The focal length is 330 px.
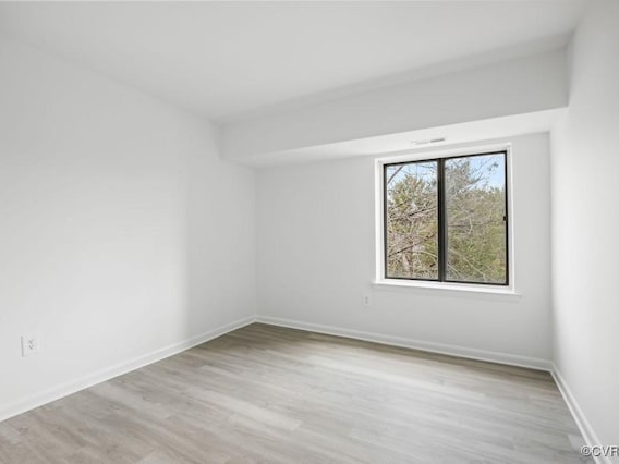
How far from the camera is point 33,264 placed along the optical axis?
2216 millimetres

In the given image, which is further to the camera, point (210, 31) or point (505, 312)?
point (505, 312)

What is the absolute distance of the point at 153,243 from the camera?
3067 mm

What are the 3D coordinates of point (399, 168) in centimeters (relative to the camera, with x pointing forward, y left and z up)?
(377, -101, 72)

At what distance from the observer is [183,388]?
2.53 meters

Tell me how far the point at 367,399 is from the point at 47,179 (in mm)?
2786

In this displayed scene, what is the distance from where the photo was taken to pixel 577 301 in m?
2.12

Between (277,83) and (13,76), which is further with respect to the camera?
(277,83)

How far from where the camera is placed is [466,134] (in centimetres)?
295

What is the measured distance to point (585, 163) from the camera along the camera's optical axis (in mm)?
1939

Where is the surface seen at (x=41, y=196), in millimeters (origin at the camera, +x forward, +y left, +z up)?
(2271, 1889, 250)

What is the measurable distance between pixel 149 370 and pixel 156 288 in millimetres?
730

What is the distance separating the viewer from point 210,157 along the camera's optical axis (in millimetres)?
3727

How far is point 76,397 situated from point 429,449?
2.42 metres

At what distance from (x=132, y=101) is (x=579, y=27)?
11.0 ft

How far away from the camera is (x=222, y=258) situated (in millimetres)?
3898

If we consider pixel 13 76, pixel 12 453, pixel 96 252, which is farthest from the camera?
pixel 96 252

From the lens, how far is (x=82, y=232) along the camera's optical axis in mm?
2505

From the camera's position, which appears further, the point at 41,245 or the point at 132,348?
the point at 132,348

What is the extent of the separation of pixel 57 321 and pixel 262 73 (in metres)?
2.45

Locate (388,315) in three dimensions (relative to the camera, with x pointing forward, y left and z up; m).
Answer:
(3.58, -0.84, -0.90)

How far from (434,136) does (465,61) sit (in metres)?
0.64

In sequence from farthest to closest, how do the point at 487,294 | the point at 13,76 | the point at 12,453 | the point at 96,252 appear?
the point at 487,294
the point at 96,252
the point at 13,76
the point at 12,453
